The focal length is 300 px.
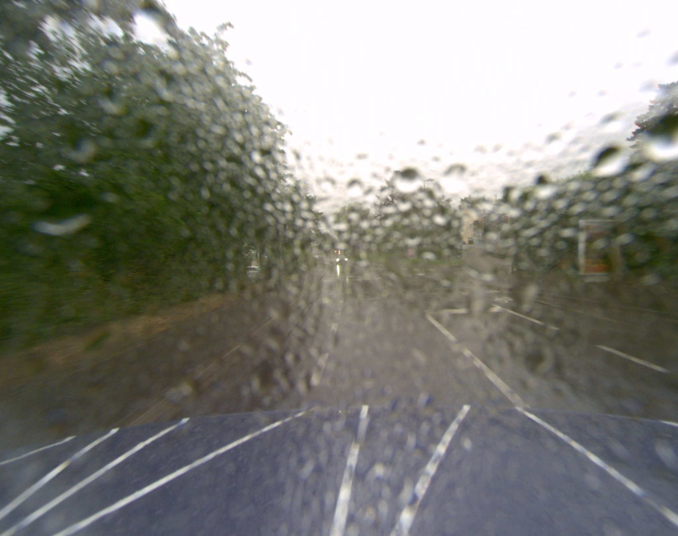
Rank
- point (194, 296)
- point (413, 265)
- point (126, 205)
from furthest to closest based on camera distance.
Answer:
point (413, 265), point (194, 296), point (126, 205)

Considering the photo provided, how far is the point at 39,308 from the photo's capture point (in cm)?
454

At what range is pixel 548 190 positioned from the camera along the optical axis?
12.0m

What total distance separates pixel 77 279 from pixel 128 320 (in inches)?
50.2

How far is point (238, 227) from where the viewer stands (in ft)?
39.0

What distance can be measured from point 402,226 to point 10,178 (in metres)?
37.7

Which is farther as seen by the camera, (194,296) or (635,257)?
(635,257)

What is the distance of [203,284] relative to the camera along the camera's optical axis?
29.9 feet

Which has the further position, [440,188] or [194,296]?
[440,188]

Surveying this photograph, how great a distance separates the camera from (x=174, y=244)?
20.8 feet

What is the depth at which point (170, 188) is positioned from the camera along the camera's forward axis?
325 inches

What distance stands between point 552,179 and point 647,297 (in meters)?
6.65

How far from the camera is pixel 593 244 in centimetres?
920

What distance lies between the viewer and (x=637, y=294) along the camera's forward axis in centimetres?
740

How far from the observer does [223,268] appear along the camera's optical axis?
979 cm

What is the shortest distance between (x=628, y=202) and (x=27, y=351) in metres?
14.3

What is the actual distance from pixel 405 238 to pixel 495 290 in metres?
30.4

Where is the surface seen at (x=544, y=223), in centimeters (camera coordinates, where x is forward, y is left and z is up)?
(1227, -904, 197)

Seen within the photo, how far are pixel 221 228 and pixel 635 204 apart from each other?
13.0 metres

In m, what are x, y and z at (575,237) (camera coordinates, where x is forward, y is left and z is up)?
(10.73, -9.18, 1.19)

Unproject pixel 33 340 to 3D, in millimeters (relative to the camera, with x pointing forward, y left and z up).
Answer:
(4369, 3947, -924)

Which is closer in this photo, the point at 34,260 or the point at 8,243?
the point at 8,243

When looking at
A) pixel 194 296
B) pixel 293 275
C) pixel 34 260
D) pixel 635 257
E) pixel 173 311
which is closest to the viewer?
pixel 34 260
